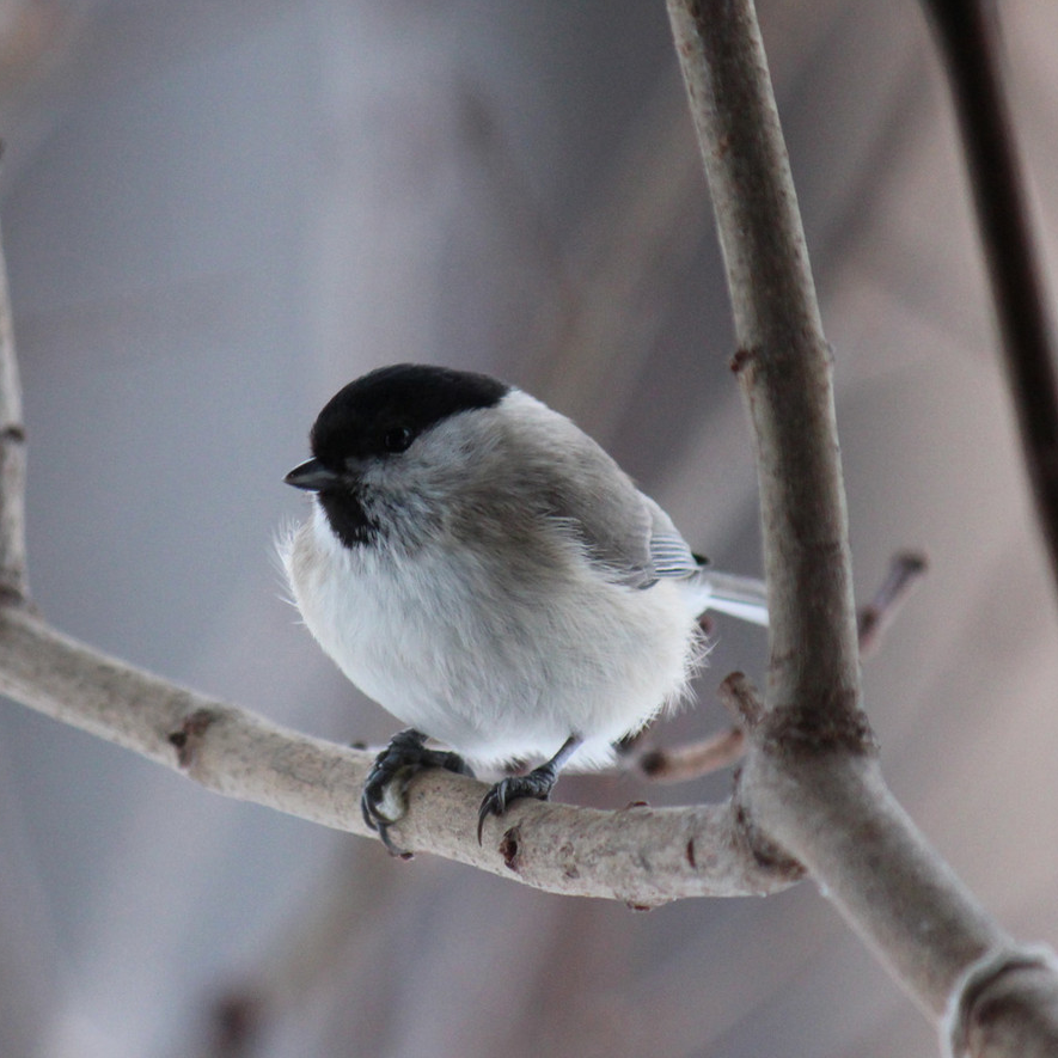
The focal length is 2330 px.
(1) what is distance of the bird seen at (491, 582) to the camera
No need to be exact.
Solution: 318 millimeters
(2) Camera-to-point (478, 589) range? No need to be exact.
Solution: 318 millimeters
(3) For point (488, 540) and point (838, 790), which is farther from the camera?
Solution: point (488, 540)
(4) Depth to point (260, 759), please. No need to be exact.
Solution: 262 millimeters
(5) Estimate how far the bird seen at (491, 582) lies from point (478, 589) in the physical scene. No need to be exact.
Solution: 2 millimeters
